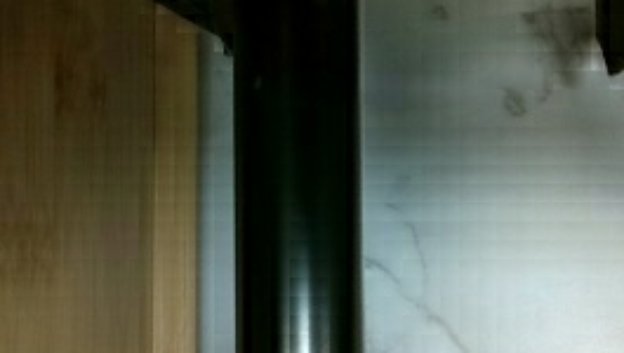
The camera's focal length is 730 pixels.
What's the camera's distance to the point @ (x=297, y=227)?
Answer:
115 millimeters
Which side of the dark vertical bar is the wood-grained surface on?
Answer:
The wood-grained surface is to the left of the dark vertical bar.
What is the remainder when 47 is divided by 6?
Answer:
The remainder is 5, because 6 times 7 is 42.
Find the distance between the point @ (x=297, y=227) and the spot at pixel (x=410, y=323).
Answer:
94 millimeters
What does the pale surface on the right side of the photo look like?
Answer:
White marble with grey veins
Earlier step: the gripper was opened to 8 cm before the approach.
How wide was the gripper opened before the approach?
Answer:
8 cm
Report the depth value at the spot at pixel (x=410, y=323).
Answer:
199 millimeters
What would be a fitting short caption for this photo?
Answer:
Dark glossy bar between wood and marble-look surfaces
